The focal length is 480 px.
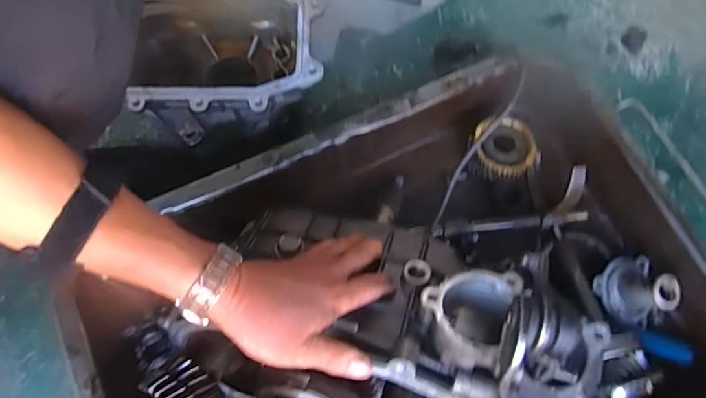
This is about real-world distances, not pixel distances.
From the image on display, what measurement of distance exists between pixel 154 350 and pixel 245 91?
1.022ft

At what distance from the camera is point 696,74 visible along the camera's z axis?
0.673m

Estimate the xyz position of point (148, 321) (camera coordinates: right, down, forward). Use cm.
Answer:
(-22.9, 13.7, 53.6)

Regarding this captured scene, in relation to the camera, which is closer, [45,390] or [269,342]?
[269,342]

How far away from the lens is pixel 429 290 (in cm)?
38.4

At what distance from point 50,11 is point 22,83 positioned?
1.93 inches

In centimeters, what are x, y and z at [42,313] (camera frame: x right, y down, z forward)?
(-37.0, 13.6, 57.2)

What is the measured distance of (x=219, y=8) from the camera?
59.1cm

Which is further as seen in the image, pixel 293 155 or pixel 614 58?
pixel 614 58

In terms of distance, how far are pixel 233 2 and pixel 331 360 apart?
0.442 m

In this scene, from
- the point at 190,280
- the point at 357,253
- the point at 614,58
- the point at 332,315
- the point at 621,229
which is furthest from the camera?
the point at 614,58

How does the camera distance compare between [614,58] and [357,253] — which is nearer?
[357,253]

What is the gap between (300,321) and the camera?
0.343m

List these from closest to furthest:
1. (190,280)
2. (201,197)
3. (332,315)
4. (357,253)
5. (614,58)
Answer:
(190,280) → (332,315) → (357,253) → (201,197) → (614,58)

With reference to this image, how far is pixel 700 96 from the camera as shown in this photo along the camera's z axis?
0.654 meters

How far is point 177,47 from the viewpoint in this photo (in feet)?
2.130

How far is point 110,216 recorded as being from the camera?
306 mm

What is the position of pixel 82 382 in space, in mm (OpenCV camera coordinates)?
(-255, 173, 453)

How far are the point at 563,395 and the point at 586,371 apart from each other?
0.032 meters

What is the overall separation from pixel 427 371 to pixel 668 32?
654 mm

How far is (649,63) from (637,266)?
1.042 ft

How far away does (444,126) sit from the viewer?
0.633m

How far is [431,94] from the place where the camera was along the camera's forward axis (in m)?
0.559
